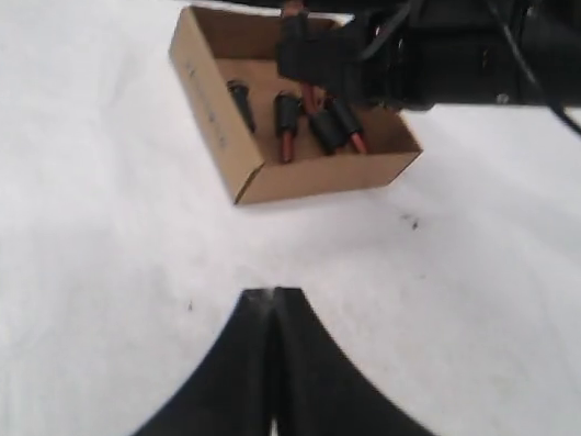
Depth estimate for the spot at pixel (50,404), please. In centimetres, please. Around 26.0 cm.
How far does the camera sit from the spot at pixel (116,190) (centimetres)? Around 33.1 cm.
In this image, which is closer: the spot at pixel (173,167) or the spot at pixel (285,330)? The spot at pixel (285,330).
